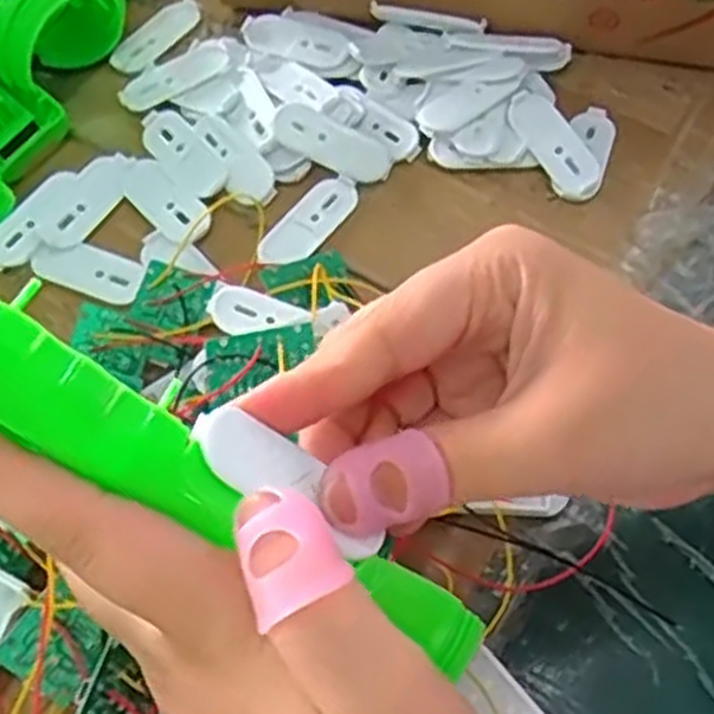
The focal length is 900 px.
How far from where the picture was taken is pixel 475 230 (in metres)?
0.358

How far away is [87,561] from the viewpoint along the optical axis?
18.2 cm

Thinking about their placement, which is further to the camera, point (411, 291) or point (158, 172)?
point (158, 172)

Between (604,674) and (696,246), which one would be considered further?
(696,246)

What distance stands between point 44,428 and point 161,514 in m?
0.028

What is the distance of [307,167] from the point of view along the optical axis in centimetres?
37.1

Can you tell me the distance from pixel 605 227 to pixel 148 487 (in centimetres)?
22.7

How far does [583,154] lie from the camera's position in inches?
14.19

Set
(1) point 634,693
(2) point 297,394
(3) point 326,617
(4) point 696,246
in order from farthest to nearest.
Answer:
(4) point 696,246 → (1) point 634,693 → (2) point 297,394 → (3) point 326,617

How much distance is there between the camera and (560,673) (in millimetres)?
278

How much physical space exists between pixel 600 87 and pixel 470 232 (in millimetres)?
96

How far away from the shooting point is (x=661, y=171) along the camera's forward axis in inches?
14.21

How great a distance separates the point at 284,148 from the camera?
36.9 cm

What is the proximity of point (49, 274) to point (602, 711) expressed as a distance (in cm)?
25.7

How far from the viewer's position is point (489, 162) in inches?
14.35

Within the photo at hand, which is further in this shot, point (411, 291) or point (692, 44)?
point (692, 44)

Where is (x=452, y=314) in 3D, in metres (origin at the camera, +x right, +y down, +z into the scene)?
(0.022, -0.010, 0.209)

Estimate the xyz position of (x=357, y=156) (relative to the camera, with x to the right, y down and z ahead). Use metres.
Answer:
(0.000, -0.081, 0.370)

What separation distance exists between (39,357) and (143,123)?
9.20 inches

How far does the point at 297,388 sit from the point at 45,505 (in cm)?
5.7

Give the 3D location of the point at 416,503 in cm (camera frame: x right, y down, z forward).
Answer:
(1.3, 3.3, 20.2)

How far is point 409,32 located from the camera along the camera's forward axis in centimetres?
40.8

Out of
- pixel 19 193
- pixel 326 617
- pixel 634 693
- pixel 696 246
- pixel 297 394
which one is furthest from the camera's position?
pixel 19 193
